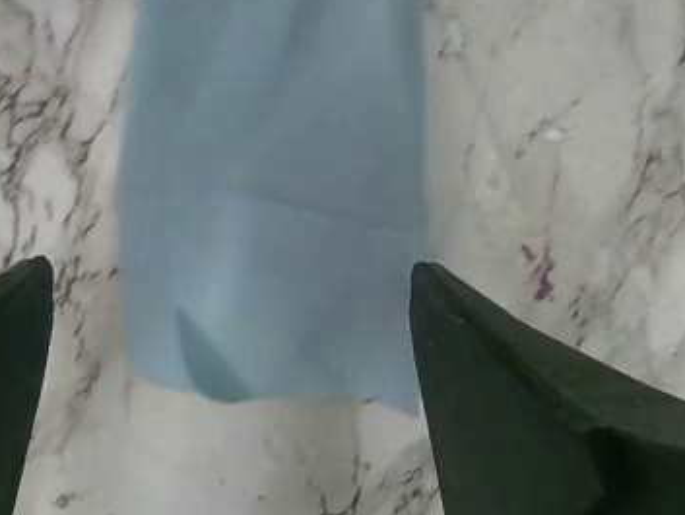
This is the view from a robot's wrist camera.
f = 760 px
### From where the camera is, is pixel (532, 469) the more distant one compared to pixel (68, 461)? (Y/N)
N

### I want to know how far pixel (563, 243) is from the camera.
179 mm

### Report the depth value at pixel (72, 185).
175 mm

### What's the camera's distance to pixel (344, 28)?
162 mm

